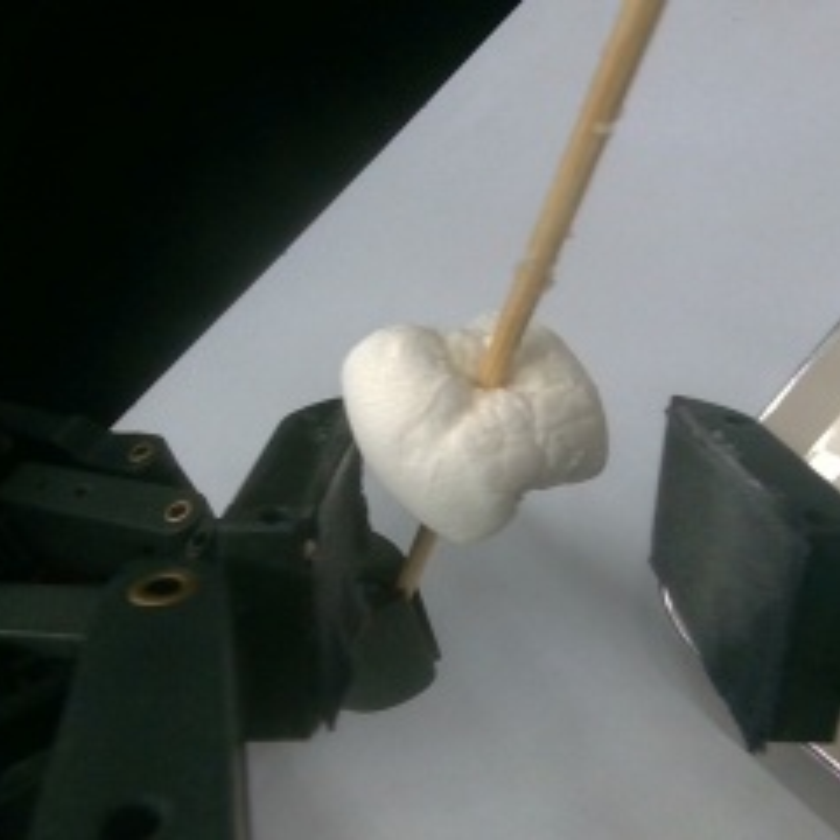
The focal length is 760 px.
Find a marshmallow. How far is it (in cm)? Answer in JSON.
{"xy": [467, 446], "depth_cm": 7.8}
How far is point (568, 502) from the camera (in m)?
0.242
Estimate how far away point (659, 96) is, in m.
0.337
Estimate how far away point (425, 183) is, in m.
0.411
